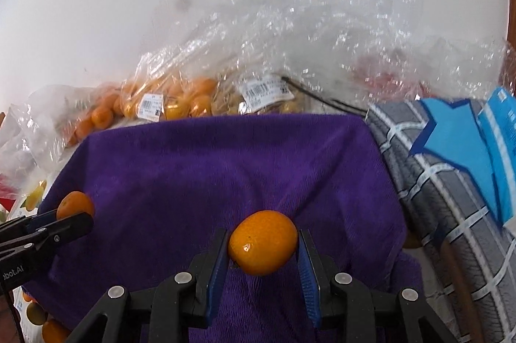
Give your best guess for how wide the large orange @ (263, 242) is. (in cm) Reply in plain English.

Roughly 3.4 centimeters.

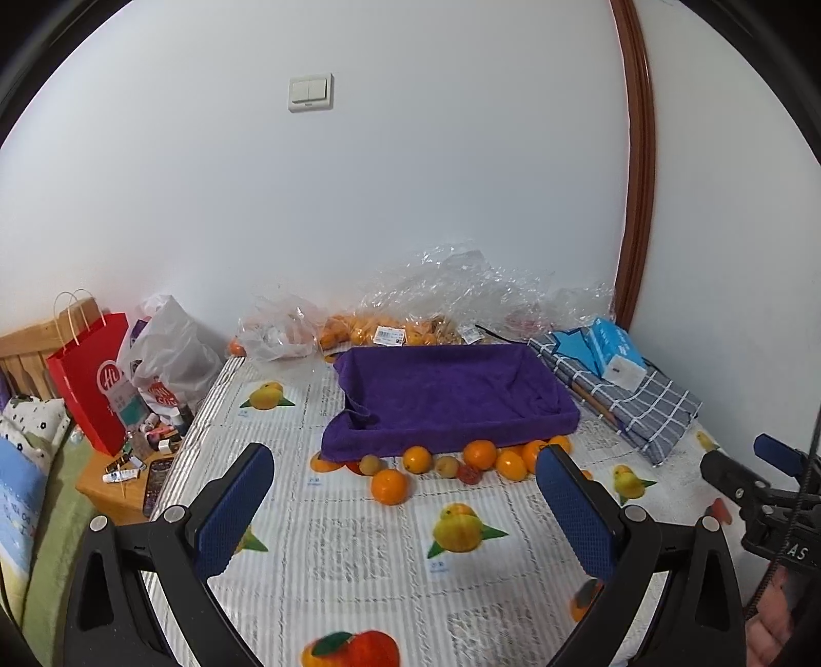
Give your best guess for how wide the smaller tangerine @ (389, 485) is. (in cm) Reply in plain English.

Roughly 4.0 centimeters.

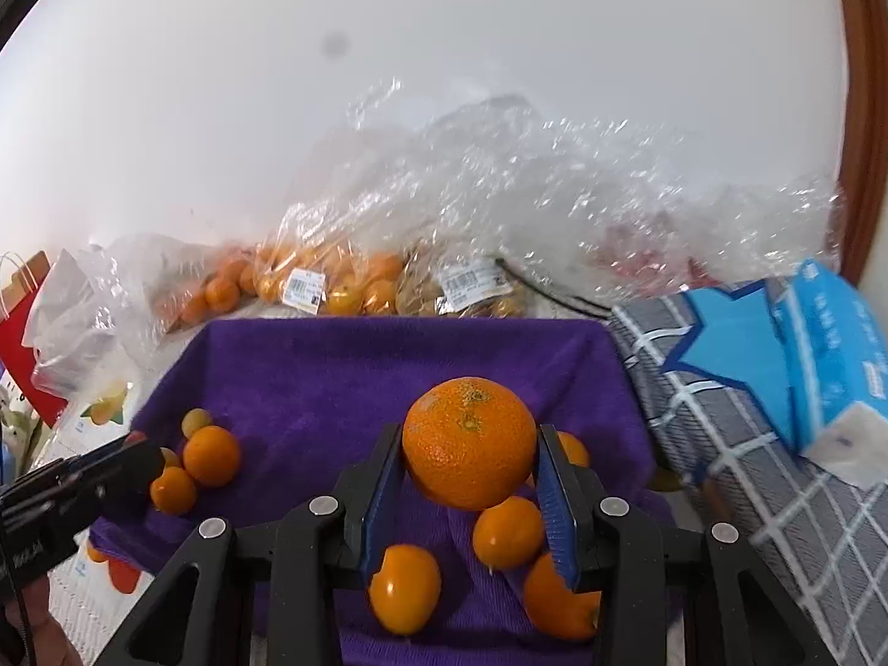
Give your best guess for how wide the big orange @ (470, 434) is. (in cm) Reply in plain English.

Roughly 3.8 centimeters.

